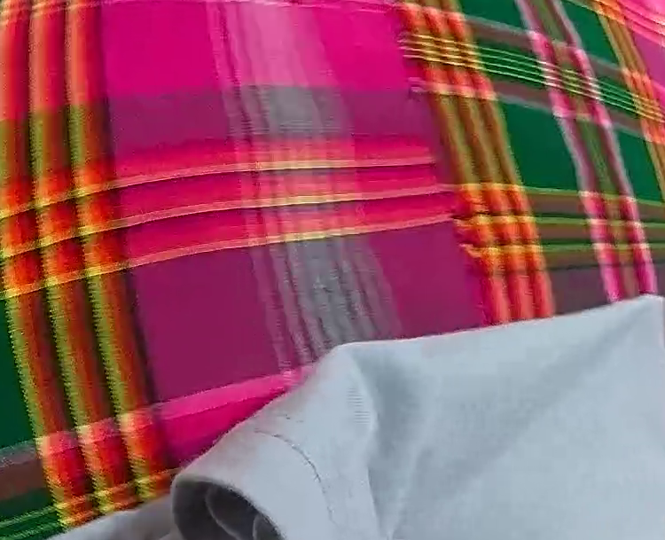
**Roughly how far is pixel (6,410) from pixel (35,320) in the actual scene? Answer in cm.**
2.2

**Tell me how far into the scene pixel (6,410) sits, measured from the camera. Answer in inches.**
4.3

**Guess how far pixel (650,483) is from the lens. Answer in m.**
0.173

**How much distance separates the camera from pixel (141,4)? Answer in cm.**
14.9

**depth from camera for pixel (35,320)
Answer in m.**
0.117

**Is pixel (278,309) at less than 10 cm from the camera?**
no

